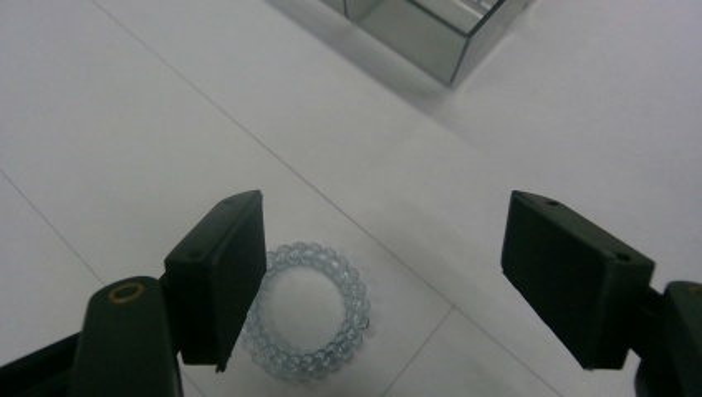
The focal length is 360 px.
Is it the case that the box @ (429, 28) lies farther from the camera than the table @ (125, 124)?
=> No
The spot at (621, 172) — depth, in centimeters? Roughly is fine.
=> About 16 centimeters from the camera.
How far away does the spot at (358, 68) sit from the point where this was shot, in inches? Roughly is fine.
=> I'd estimate 7 inches.
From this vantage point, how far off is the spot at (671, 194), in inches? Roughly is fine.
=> The spot at (671, 194) sits about 6 inches away.
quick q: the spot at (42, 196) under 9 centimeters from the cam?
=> No
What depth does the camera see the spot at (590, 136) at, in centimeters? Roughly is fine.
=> Maybe 17 centimeters.
